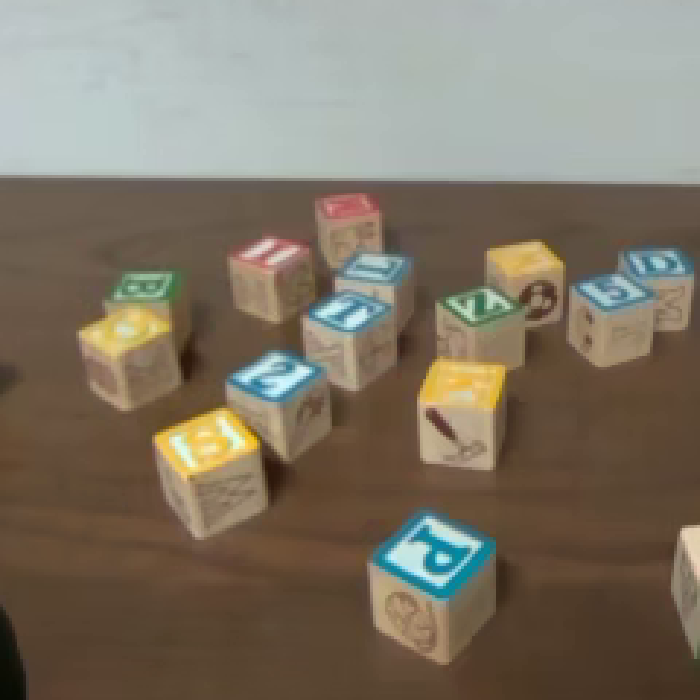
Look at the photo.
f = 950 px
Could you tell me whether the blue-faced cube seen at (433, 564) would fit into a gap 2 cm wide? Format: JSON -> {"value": false}
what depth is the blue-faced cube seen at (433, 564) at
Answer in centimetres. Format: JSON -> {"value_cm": 28.8}
